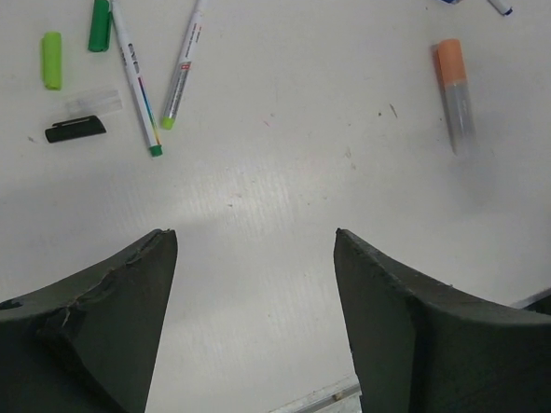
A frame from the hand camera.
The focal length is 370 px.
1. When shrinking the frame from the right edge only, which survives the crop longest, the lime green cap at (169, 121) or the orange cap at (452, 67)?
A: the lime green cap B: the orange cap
A
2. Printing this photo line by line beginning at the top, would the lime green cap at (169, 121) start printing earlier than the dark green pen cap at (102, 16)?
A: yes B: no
B
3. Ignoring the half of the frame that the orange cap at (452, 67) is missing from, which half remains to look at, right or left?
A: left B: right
B
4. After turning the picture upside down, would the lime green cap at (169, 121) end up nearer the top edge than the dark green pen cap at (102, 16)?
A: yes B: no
A
